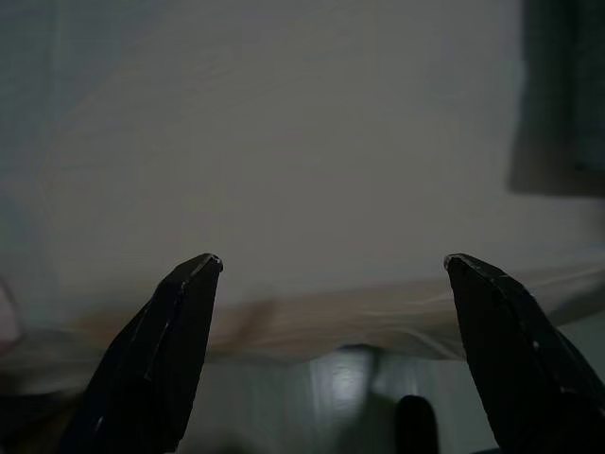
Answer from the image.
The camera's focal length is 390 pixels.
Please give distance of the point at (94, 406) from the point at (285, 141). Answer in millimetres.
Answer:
~261mm
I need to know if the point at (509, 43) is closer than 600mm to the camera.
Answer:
yes
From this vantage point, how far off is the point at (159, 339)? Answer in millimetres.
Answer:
~71mm
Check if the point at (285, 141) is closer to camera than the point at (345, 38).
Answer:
yes
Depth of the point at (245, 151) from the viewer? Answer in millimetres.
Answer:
~298mm
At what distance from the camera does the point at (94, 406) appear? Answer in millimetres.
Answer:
~62mm
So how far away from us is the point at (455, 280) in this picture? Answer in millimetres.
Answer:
~108mm
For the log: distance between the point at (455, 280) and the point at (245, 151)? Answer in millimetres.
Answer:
~221mm
